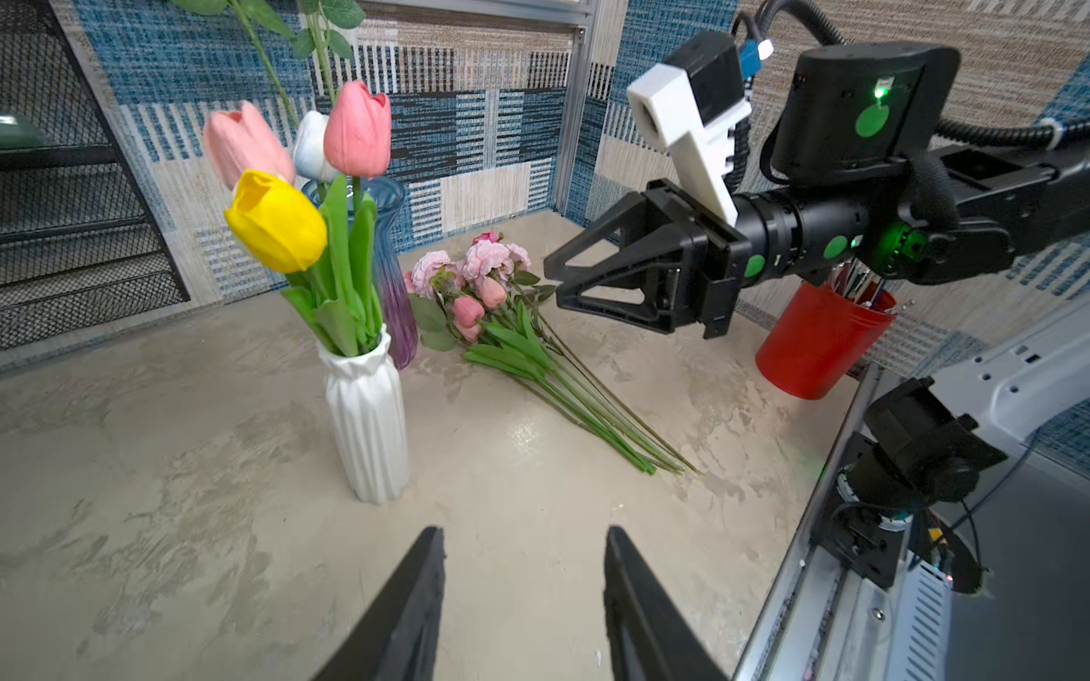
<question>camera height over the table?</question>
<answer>The camera is 0.380 meters above the table.</answer>
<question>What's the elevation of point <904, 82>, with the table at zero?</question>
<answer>Point <904, 82> is 0.374 meters above the table.</answer>
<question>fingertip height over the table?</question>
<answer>To bring its tips level with the table, the hand must descend 0.282 meters.</answer>
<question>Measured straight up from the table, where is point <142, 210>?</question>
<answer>Measured up from the table, point <142, 210> is at 0.146 meters.</answer>
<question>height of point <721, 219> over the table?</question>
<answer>Relative to the table, the height of point <721, 219> is 0.299 meters.</answer>
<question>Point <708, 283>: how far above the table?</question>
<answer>Point <708, 283> is 0.271 meters above the table.</answer>
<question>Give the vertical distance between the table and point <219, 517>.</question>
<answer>Measured up from the table, point <219, 517> is at 0.000 meters.</answer>
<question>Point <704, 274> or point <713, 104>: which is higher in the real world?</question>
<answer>Of point <704, 274> and point <713, 104>, point <713, 104> is higher.</answer>
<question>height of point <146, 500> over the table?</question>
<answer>Relative to the table, the height of point <146, 500> is 0.000 meters.</answer>
